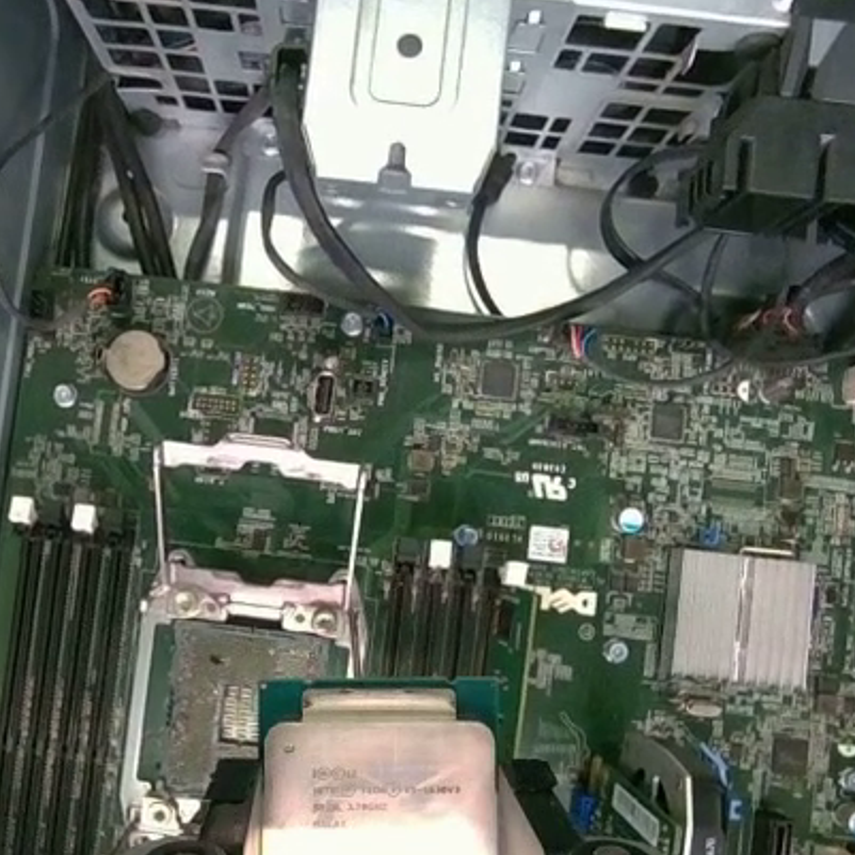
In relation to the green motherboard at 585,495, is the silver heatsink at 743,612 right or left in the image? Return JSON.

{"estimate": "right"}

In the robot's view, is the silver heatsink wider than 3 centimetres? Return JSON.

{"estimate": true}

